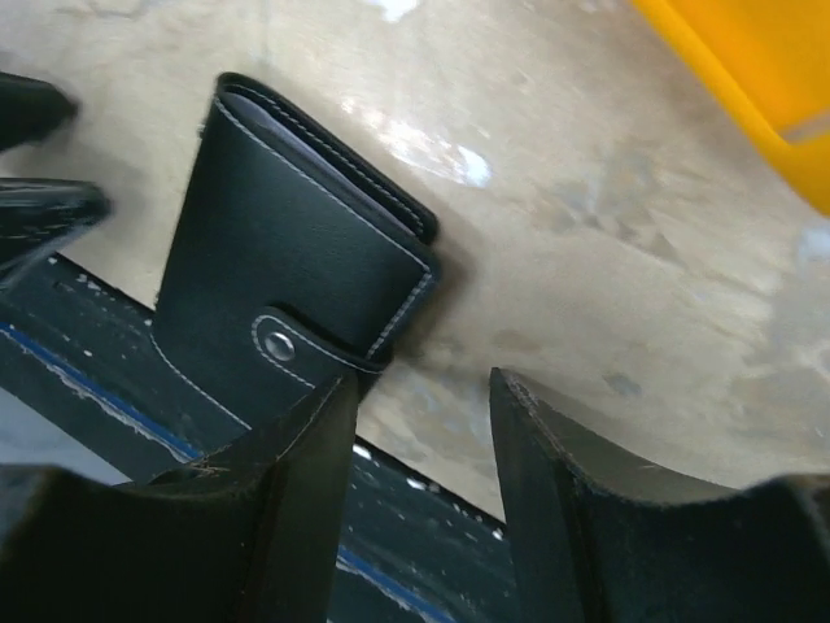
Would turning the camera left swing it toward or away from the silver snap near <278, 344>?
Toward.
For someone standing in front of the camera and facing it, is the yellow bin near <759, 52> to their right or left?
Left.
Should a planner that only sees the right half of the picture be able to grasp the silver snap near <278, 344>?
No.
